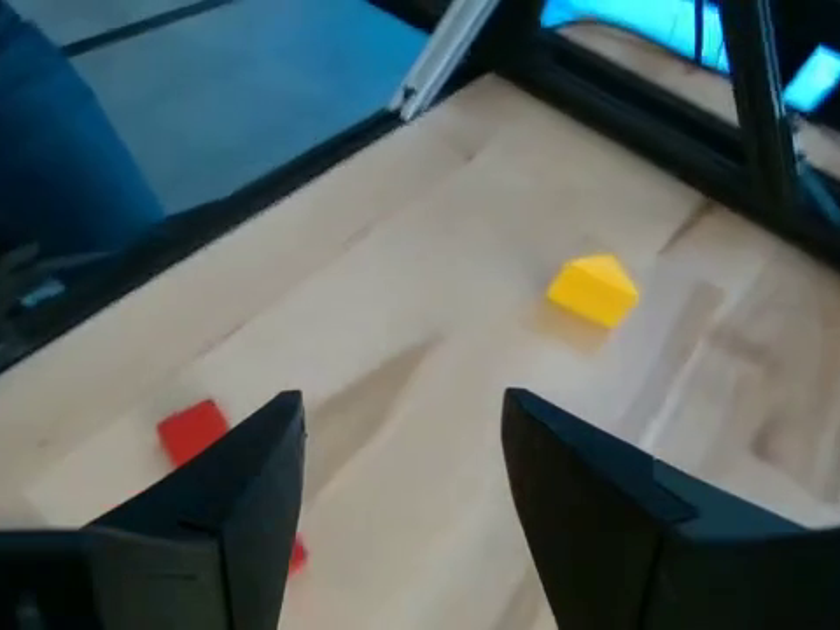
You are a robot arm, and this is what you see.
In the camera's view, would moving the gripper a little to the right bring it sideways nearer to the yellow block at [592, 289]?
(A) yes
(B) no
(A) yes
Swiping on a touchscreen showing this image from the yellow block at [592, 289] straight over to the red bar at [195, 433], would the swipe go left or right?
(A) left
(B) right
(A) left
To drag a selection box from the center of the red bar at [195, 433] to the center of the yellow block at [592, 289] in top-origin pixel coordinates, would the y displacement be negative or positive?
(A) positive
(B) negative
(B) negative
